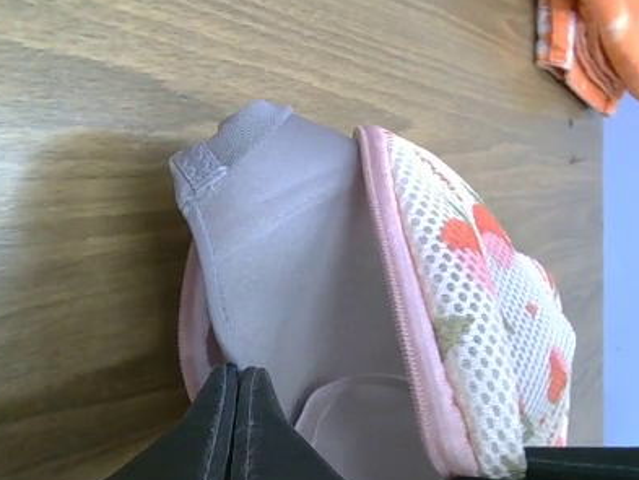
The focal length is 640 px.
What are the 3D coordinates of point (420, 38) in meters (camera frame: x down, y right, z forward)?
(-0.099, 0.049, 0.332)

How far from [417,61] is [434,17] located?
0.115 feet

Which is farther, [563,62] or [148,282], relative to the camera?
[563,62]

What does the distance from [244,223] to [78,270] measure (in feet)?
0.16

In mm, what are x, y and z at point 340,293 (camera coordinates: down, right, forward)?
(14, 5, 160)

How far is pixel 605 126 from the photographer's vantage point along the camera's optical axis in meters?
0.69

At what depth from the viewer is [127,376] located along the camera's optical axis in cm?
17.3

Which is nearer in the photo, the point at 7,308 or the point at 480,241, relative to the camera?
the point at 7,308

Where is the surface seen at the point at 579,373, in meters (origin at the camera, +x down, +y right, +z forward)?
(0.123, 0.237, 0.591)

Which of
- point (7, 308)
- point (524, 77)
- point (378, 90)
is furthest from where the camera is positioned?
point (524, 77)

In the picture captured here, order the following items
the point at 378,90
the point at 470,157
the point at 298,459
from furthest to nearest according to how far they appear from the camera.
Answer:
the point at 470,157 → the point at 378,90 → the point at 298,459

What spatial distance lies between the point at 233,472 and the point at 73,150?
11.0cm

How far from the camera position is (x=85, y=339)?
0.532 ft

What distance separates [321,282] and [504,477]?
0.201 feet

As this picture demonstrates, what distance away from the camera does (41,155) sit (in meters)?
0.15

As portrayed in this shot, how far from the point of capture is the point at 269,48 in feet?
0.76

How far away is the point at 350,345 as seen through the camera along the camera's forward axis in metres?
0.16

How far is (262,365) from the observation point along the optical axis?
5.80 inches

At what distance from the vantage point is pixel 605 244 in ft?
2.26

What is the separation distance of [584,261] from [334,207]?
0.51m

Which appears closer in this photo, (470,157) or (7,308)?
(7,308)

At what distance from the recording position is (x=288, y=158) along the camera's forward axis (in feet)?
0.52

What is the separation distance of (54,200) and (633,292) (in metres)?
0.66
